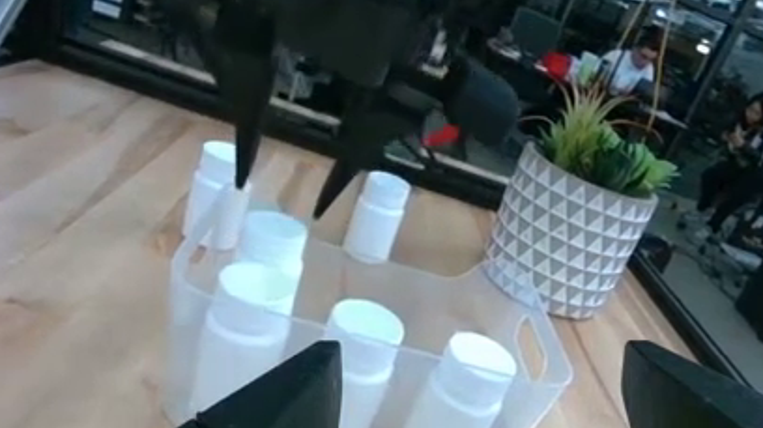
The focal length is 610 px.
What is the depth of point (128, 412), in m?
0.29
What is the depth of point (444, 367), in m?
0.28
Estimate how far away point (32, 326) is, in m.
0.31
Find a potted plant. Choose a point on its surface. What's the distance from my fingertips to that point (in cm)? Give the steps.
Where the fingertips would meet: at (496, 375), depth ≈ 10.9 cm
Potted plant: at (590, 176), depth ≈ 52.5 cm
Forward = object depth − fingertip depth = 52.5 − 10.9 = 41.6 cm
Right of the fingertips ≈ 12.1 cm
Down from the fingertips ≈ -10.1 cm
Total distance = √(forward² + right² + down²) = √(41.6² + 12.1² + (-10.1)²) = 44.5 cm
